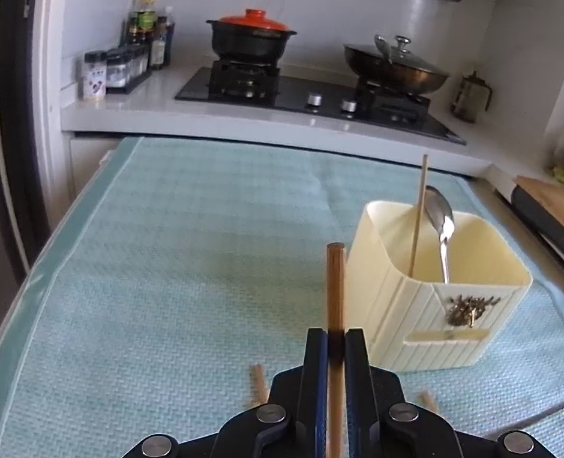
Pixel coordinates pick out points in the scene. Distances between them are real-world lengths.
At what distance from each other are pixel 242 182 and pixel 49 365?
42.7 centimetres

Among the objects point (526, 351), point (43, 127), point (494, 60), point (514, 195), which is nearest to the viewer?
point (526, 351)

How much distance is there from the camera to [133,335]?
0.34 metres

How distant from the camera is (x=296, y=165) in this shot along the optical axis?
70.9 centimetres

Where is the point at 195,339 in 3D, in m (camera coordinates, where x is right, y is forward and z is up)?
(-0.087, 0.347, -0.106)

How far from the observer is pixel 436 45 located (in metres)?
1.17

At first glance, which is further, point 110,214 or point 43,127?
point 43,127

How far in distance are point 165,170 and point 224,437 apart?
0.61 meters

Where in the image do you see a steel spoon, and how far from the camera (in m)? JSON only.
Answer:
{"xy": [441, 224], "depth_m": 0.369}

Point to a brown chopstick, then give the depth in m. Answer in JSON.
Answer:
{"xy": [335, 287], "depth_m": 0.135}

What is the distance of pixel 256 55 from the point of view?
888 millimetres

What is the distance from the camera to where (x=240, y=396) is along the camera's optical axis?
0.30 m

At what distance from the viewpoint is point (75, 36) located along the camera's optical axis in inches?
25.70

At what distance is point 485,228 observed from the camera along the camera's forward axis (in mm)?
374

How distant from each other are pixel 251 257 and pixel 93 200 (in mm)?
267

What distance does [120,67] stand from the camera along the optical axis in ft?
2.50

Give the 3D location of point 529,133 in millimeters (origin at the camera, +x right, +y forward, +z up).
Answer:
(746, 926, 307)

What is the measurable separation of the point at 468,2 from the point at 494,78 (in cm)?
31.9

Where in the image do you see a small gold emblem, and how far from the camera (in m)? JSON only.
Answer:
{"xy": [467, 311], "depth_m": 0.289}
